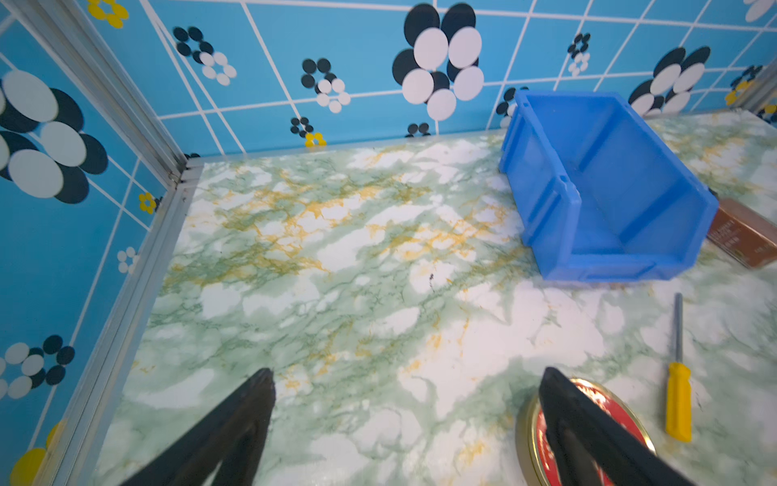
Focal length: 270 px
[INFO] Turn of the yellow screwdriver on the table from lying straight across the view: 71°
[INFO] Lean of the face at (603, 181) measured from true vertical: 4°
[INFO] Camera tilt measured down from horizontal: 56°
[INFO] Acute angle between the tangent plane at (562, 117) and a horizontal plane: 89°
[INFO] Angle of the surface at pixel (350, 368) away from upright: 90°
